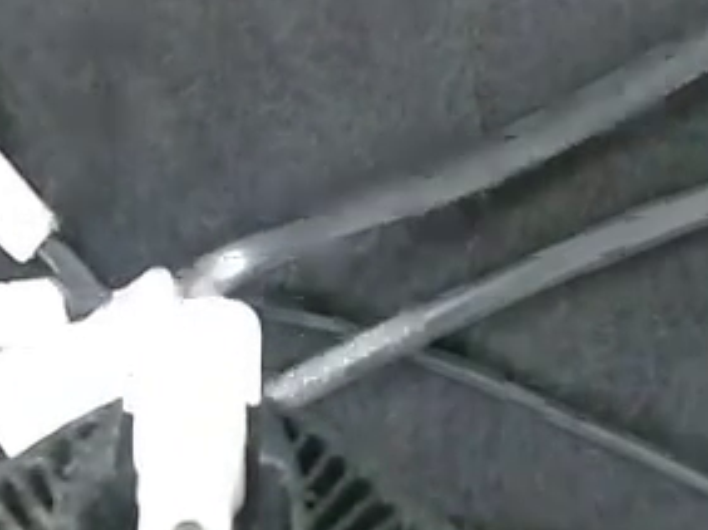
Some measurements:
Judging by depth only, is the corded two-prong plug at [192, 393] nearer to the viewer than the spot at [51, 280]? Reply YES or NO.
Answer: YES.
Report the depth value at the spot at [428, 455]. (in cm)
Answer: 18.2cm.
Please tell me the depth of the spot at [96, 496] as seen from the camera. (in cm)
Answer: 11.0cm.
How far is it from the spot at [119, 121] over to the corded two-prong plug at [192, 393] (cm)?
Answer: 7.2cm.
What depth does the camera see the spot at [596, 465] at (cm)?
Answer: 18.0cm.
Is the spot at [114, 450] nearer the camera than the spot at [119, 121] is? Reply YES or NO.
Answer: YES.
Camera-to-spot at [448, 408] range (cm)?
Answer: 18.1cm.
